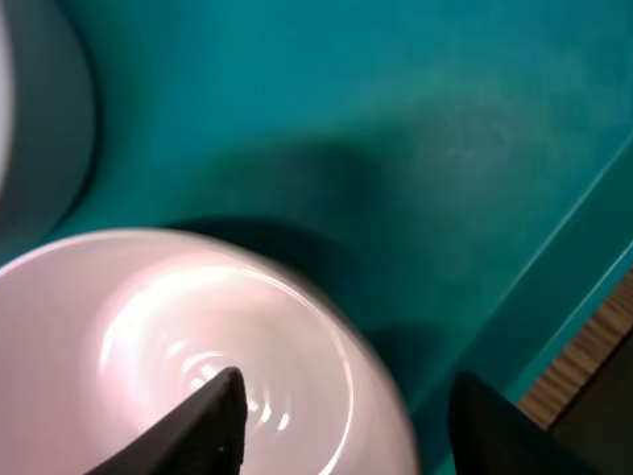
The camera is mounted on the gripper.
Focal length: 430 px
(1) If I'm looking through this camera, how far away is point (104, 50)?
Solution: About 13.7 centimetres
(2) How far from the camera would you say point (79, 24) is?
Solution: About 13.7 centimetres
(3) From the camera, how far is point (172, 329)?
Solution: About 13.2 centimetres
